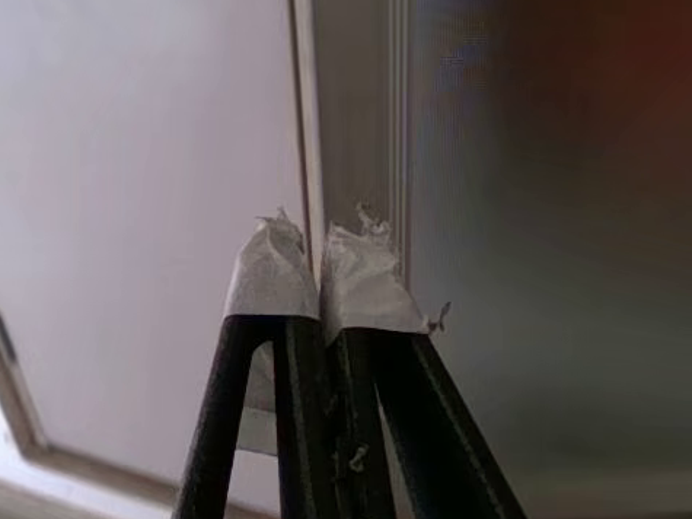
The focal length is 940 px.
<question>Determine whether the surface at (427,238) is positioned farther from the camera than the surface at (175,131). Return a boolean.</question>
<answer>false</answer>
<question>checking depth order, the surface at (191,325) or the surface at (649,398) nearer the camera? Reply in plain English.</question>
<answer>Between the surface at (191,325) and the surface at (649,398), the lens is nearest to the surface at (649,398).</answer>
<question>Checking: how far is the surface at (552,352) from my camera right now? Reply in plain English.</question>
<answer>The surface at (552,352) sits 28.4 in from the camera.</answer>
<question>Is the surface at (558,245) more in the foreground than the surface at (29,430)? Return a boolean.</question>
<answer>true</answer>
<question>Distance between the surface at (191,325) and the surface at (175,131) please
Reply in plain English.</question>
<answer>Measured point to point, the surface at (191,325) and the surface at (175,131) are 11.4 in apart.</answer>
